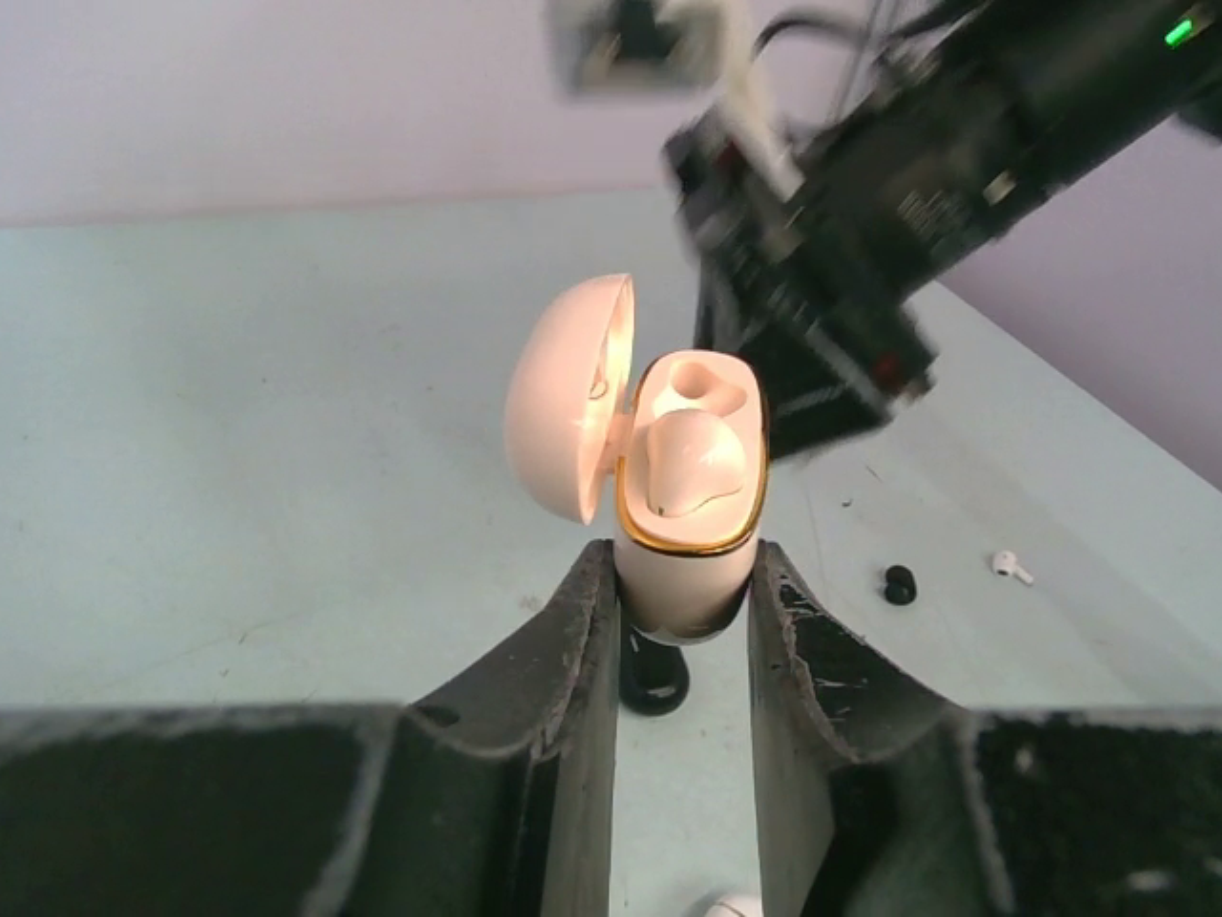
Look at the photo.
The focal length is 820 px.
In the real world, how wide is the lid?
Around 17 mm across.
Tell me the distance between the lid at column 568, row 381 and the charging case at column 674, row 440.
Straight line: 17 mm.
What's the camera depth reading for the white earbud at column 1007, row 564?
It's 565 mm away.
